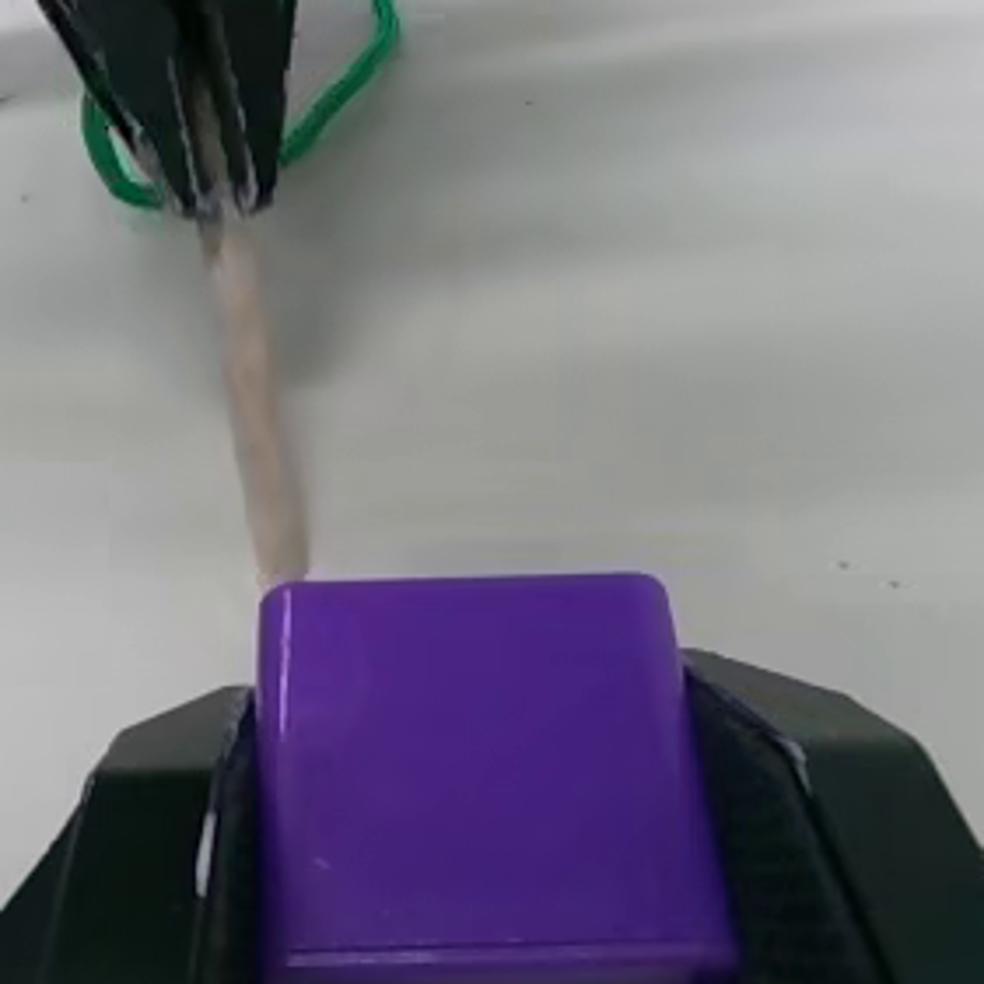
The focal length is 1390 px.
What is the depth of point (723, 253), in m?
0.143
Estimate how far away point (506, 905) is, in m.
0.078
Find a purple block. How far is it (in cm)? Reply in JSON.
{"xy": [499, 936], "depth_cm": 7.7}
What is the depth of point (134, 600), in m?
0.123
